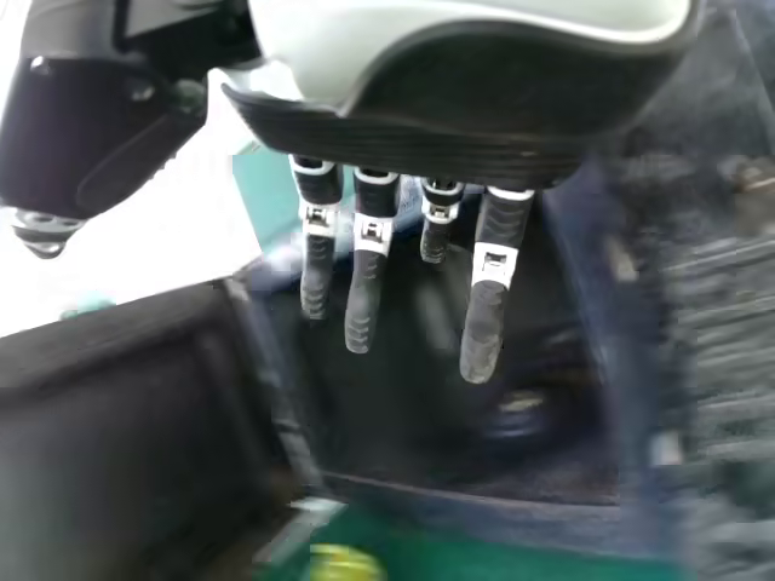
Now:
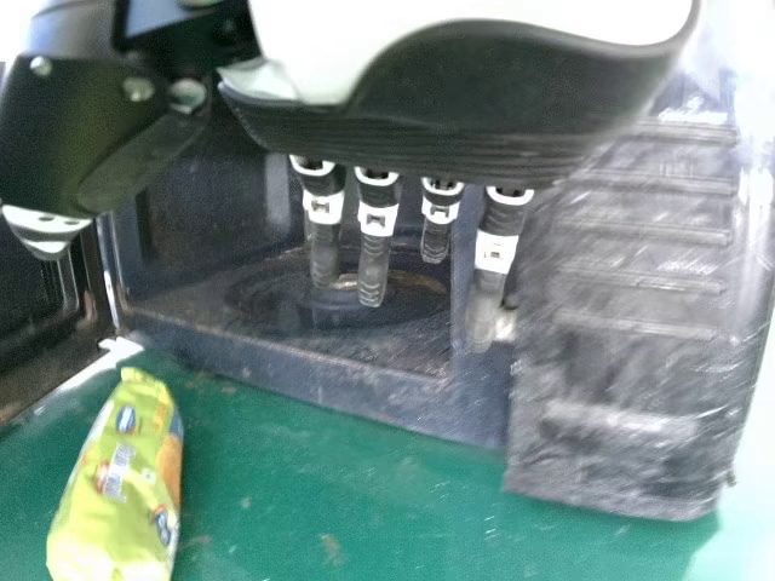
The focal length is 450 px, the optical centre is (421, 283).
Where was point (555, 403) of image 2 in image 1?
[727, 525]
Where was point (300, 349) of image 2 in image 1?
[485, 496]
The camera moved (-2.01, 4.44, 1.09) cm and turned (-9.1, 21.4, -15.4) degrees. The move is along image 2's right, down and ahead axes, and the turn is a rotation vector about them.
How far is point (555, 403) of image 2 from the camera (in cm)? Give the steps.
In image 1: (727, 525)
Lens distortion: too large to triangulate
Depth ≈ 17.7 cm
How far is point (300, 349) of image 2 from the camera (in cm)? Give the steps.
In image 1: (485, 496)
Lens distortion: too large to triangulate
Depth ≈ 26.4 cm
